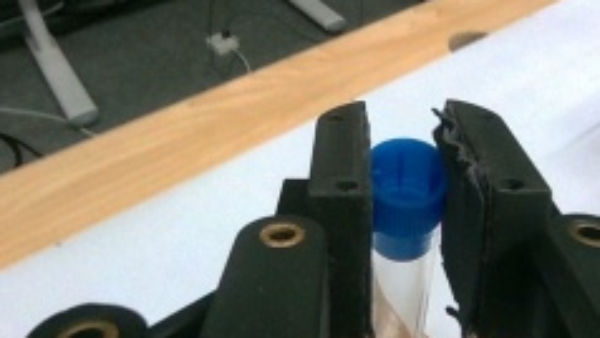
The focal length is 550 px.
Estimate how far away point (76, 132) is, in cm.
129.8
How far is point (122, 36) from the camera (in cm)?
160.8
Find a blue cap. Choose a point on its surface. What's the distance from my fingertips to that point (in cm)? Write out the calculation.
Where the fingertips would meet: pixel (399, 168), depth ≈ 11.4 cm
Blue cap: pixel (407, 160), depth ≈ 8.9 cm
Ahead = object depth - fingertip depth = 8.9 - 11.4 = -2.5 cm
Right of the fingertips ≈ -0.1 cm
Down from the fingertips ≈ -0.3 cm
Straight-line distance = √(ahead² + right² + down²) = √((-2.5)² + (-0.1)² + (-0.3)²) = 2.5 cm
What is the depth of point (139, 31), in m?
1.63
